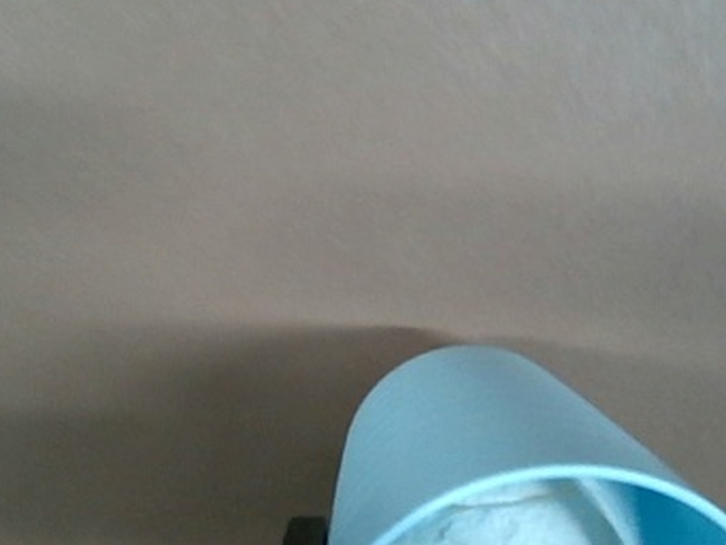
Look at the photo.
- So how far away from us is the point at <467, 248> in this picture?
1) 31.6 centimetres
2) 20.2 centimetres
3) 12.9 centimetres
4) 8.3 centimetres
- 2
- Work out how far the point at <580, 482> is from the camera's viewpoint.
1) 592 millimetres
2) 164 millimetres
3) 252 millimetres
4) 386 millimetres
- 2
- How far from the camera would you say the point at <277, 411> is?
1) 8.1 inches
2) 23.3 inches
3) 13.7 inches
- 1
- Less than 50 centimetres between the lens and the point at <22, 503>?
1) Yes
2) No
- 1
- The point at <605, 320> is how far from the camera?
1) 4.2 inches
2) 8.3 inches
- 2
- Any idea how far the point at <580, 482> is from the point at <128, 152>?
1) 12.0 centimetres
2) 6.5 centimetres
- 1
